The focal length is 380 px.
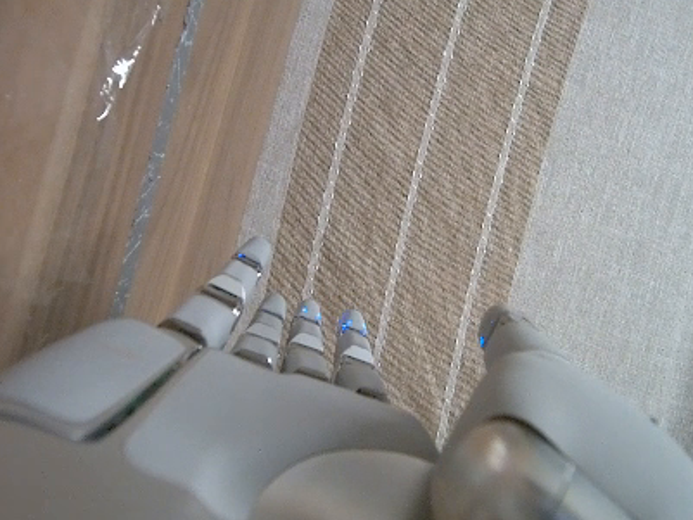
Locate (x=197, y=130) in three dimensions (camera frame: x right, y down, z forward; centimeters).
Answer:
(-11.1, -8.9, 28.8)

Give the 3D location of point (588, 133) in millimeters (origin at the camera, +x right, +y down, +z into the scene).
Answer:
(314, -150, 513)

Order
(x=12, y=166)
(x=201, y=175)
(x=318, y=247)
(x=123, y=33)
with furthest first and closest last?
1. (x=318, y=247)
2. (x=201, y=175)
3. (x=123, y=33)
4. (x=12, y=166)

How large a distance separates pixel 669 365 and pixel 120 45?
677 mm

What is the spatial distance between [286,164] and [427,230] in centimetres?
19.7

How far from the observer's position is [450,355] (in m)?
0.50

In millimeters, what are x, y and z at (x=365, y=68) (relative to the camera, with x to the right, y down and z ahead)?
(24, -223, 497)

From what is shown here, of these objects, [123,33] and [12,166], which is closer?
[12,166]

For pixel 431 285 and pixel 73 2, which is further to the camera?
pixel 431 285

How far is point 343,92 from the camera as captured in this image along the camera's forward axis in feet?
1.62

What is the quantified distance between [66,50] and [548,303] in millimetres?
533

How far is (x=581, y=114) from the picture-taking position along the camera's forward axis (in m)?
0.51

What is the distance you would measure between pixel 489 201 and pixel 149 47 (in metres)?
0.42

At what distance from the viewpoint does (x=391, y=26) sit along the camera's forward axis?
500mm

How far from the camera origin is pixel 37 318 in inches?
6.64

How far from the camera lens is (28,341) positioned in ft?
0.55

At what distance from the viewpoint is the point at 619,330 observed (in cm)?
51.5

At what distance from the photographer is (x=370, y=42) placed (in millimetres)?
498

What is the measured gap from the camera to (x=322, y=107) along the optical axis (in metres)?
0.49

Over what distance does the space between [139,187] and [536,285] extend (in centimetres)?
47.1

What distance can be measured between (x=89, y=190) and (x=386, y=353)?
0.38 metres

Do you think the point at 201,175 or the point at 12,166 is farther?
the point at 201,175

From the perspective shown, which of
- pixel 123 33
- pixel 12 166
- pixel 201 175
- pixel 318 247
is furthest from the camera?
pixel 318 247
